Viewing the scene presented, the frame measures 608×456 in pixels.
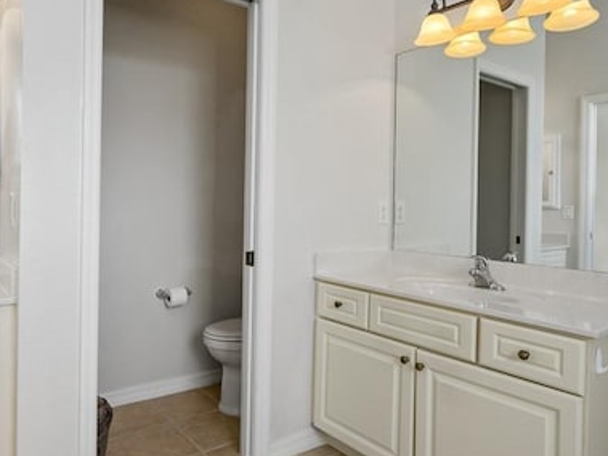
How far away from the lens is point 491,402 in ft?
5.72

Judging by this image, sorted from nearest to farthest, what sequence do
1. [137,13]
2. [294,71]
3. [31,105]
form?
[31,105], [294,71], [137,13]

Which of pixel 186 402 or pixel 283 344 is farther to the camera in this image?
pixel 186 402

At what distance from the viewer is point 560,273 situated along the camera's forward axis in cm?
211

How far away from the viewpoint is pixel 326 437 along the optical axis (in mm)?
2419

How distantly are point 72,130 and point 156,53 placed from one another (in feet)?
4.67

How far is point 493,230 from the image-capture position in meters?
2.34

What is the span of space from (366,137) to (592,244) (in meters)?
1.07

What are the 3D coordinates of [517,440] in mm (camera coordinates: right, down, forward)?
(671, 681, 1685)

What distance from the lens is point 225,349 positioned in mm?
2611

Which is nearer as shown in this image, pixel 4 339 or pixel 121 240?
pixel 4 339

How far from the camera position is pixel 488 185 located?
2.38m

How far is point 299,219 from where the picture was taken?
2.27 m

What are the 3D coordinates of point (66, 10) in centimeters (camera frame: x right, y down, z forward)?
(-82, -76, 150)

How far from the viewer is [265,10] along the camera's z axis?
2.06m

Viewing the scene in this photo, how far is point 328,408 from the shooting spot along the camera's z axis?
2327mm

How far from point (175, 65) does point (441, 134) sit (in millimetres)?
1636

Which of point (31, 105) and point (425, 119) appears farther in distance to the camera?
point (425, 119)

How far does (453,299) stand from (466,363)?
227 millimetres

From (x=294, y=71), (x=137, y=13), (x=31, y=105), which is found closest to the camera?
(x=31, y=105)

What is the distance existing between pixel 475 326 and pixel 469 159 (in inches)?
37.8

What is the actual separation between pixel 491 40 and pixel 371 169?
2.61ft

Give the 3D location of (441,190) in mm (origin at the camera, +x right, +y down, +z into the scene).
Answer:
(679, -198, 2514)
